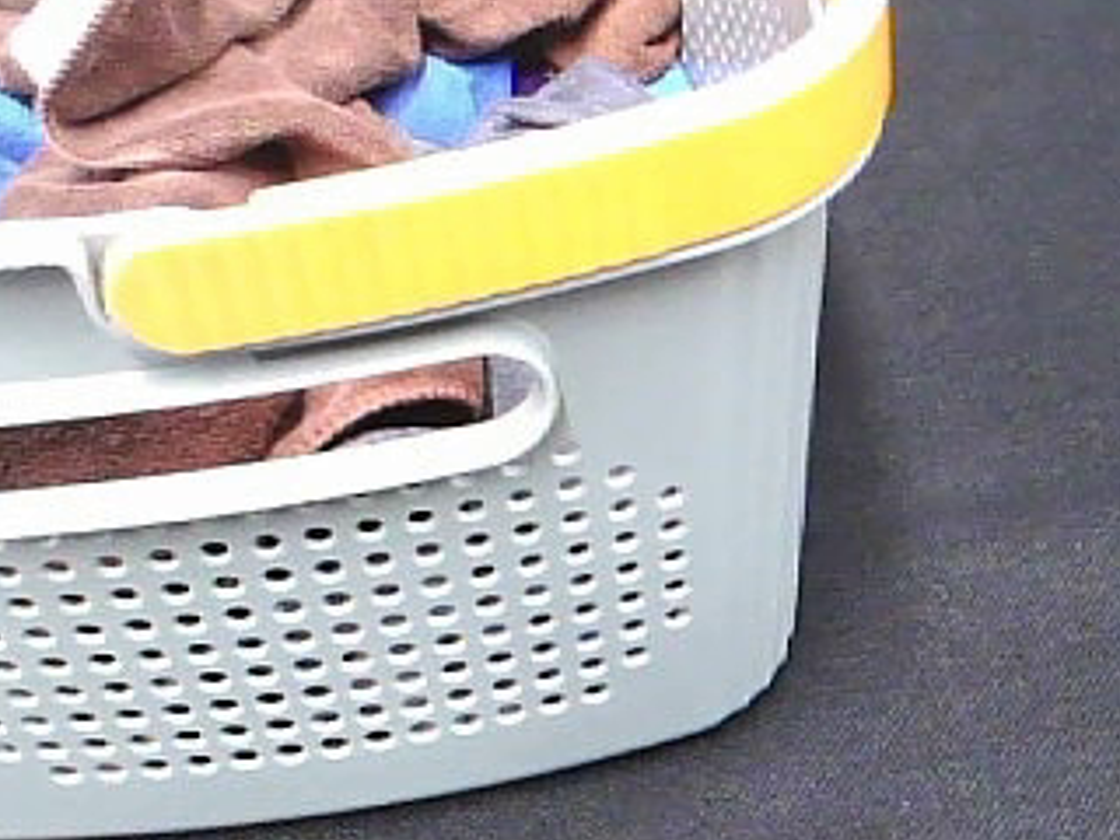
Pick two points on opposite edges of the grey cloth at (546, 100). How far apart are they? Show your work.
True size: about 4.8 cm
Edges: (481, 120), (632, 75)
Size in the image = sqrt((632 - 481)^2 + (120 - 75)^2) = 158 px
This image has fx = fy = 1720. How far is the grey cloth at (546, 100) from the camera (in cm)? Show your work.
Depth = focal length * true size / size in the image = 1720 * 4.8 / 158 = 52.3 cm
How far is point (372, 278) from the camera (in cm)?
28.0
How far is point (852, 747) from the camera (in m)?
0.43
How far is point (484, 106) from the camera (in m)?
0.53
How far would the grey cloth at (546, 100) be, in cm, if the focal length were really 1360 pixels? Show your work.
Depth = focal length * true size / size in the image = 1360 * 4.8 / 158 = 41.3 cm
